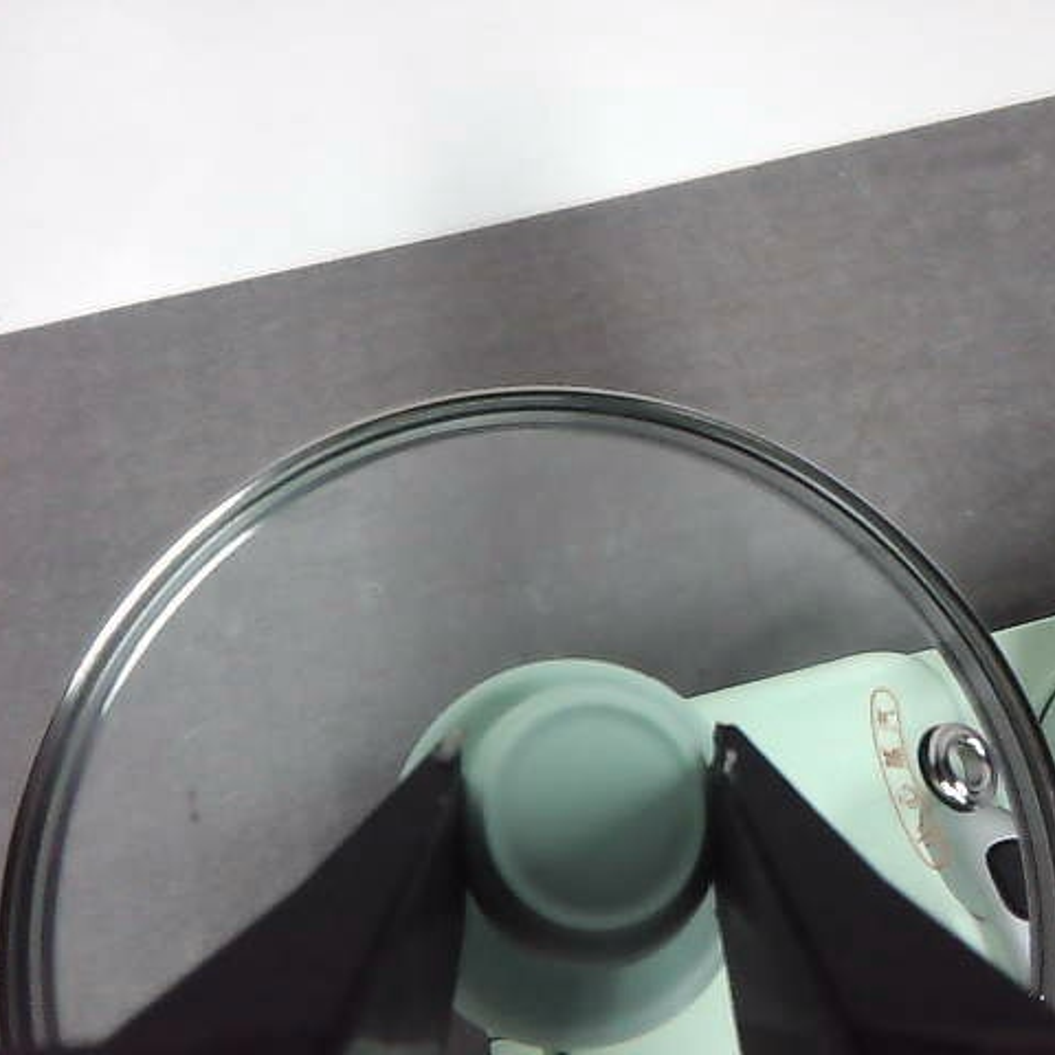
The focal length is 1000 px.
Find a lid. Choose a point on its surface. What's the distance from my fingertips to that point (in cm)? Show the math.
Where the fingertips would meet: at (596, 768), depth ≈ 12.3 cm
Lid: at (568, 548), depth ≈ 47.7 cm
Forward = object depth − fingertip depth = 47.7 − 12.3 = 35.4 cm
Right of the fingertips ≈ -1.1 cm
Down from the fingertips ≈ -2.0 cm
Distance = √(forward² + right² + down²) = √(35.4² + (-1.1)² + (-2.0)²) = 35.5 cm
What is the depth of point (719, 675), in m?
0.45
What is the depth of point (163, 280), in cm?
55.2
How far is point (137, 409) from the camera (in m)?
0.53
